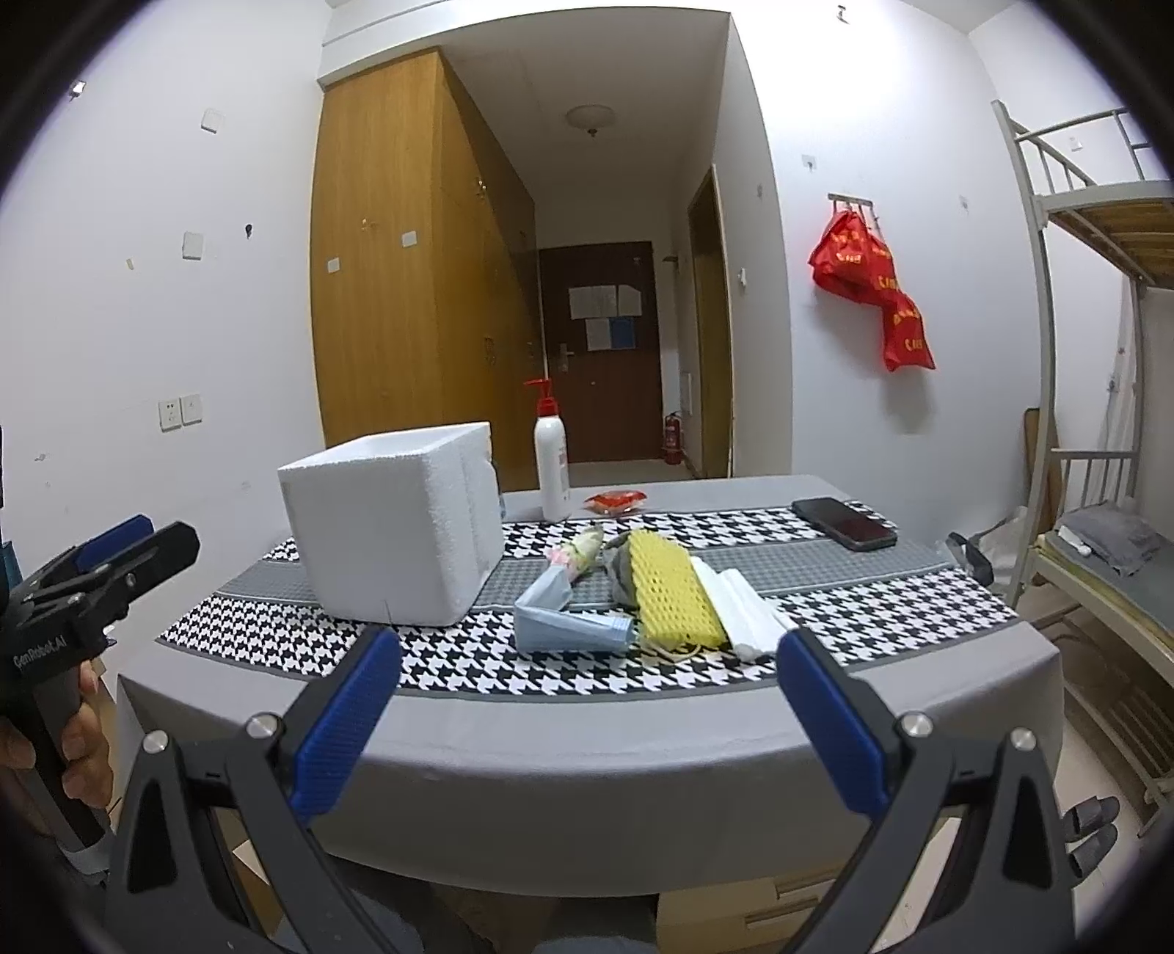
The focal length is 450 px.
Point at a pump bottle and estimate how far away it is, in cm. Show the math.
Location: (552, 459)
Opposite edges: (542, 378), (559, 520)
Apparent size = sqrt((559 - 542)^2 + (520 - 378)^2) = 143 px
Real size: about 20.2 cm
Depth = focal length * real size / apparent size = 450 * 20.2 / 143 = 63.6 cm
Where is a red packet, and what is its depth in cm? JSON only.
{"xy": [615, 501], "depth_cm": 64.2}
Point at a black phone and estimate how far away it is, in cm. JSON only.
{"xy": [844, 523], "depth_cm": 51.1}
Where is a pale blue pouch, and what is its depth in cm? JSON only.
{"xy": [566, 624], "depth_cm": 32.0}
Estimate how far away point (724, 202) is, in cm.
183.4
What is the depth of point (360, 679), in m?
0.086
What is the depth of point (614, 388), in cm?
407.8
